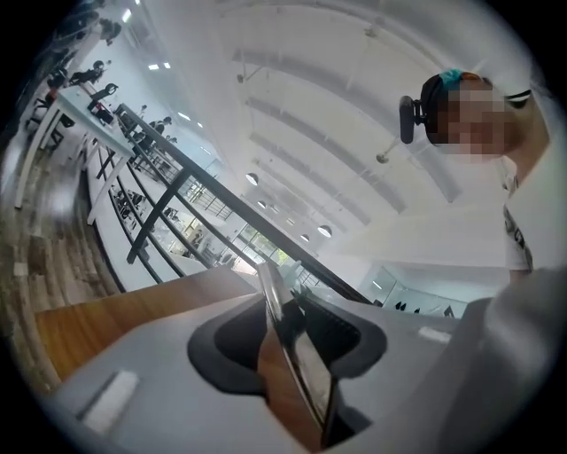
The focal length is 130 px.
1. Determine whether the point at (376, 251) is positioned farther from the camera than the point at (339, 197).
No.
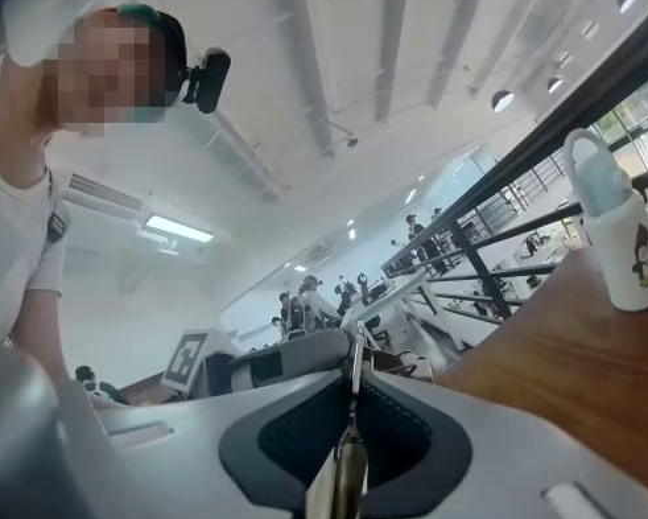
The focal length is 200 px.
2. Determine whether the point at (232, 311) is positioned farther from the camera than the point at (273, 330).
No.
